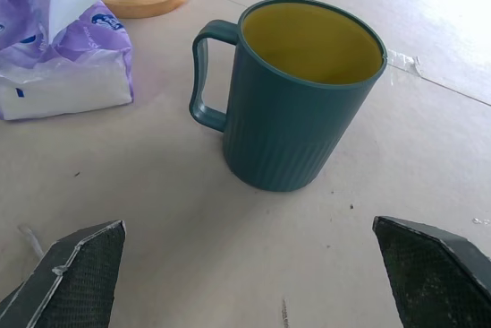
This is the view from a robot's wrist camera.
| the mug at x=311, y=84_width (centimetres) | 10.0 |
